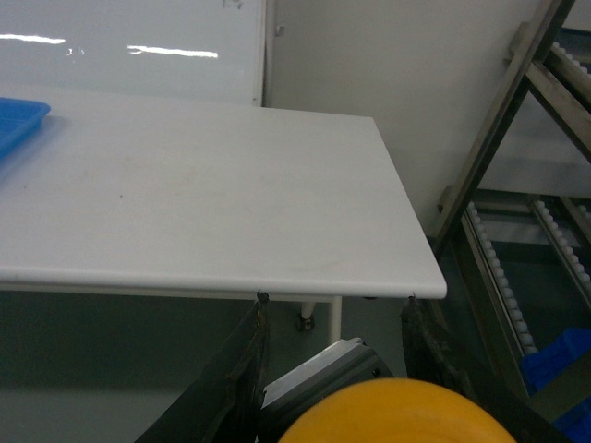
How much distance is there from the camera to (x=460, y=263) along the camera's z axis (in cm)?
121.6

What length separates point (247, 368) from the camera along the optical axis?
0.243 ft

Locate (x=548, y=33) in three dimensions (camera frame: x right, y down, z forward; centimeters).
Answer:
(57.1, -46.4, 85.5)

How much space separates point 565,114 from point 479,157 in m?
0.289

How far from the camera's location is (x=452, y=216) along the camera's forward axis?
120.4 centimetres

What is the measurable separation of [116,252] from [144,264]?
0.131ft

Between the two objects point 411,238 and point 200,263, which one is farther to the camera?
point 411,238

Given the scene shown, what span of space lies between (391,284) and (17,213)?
481mm

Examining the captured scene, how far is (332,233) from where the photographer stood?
514 mm

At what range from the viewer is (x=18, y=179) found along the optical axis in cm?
51.5

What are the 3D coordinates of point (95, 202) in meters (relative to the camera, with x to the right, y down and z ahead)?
(-0.281, -0.041, 0.500)

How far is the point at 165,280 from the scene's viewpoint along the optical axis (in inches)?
16.71

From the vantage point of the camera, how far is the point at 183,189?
1.790ft

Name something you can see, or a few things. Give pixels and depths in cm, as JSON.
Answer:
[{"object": "roller rack", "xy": [500, 279], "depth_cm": 112.5}, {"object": "yellow button", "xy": [397, 412], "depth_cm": 6.1}]

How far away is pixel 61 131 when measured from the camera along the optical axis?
2.039ft

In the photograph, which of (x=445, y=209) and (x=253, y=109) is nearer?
(x=253, y=109)

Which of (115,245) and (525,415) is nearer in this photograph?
(525,415)

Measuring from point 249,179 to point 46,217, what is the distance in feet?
0.909
